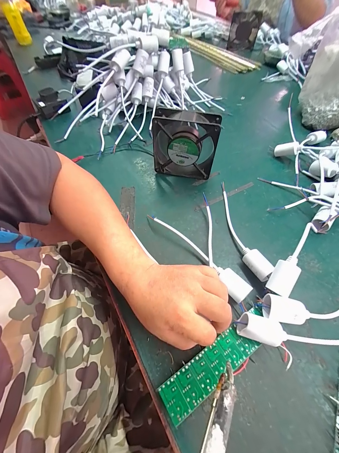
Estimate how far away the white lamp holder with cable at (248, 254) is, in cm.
33.3
